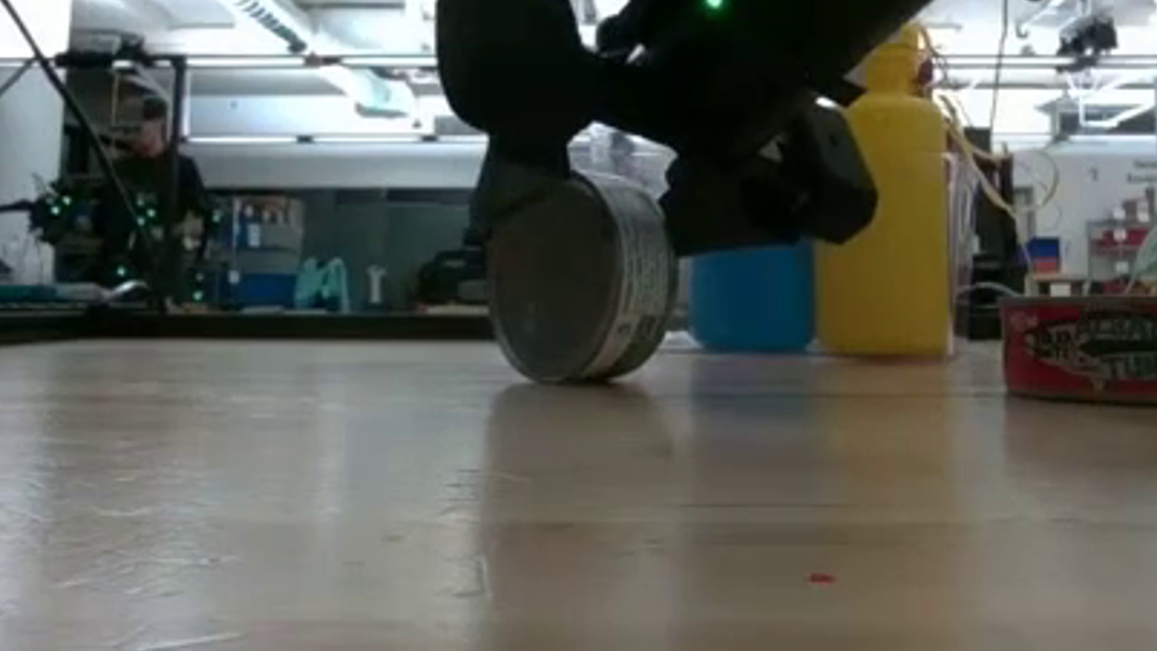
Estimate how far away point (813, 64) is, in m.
0.294
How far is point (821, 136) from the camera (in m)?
0.371
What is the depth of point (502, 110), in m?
0.282
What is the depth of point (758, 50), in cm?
28.4
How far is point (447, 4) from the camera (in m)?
0.304
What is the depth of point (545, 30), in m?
0.296
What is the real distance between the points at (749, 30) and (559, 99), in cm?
6.2
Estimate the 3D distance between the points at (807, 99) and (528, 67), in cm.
9.4
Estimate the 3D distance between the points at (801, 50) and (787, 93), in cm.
1.8
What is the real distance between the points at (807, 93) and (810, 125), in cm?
6.6
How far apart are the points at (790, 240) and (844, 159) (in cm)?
3.8
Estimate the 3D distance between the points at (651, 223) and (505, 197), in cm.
8.8
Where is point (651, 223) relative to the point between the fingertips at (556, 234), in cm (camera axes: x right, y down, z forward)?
4.0, -0.5, 1.0
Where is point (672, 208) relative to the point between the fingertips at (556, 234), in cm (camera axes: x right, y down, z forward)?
4.9, -1.1, 0.4
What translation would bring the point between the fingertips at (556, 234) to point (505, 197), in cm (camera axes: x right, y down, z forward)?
-1.5, -1.6, -5.8
